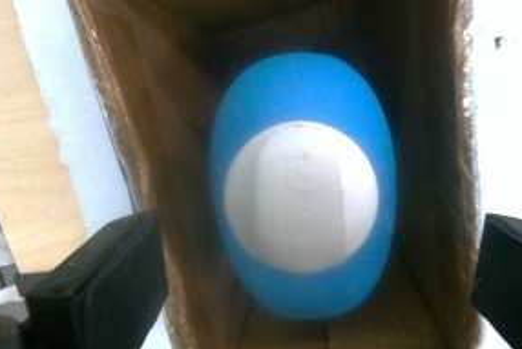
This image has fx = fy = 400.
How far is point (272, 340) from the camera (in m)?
0.169
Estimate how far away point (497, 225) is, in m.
0.086
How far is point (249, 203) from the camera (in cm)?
8.9
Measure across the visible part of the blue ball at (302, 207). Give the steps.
True size ≈ 7.4 cm
Edges: (302, 53), (302, 318)
Apparent size = 318 − 53 = 265 px
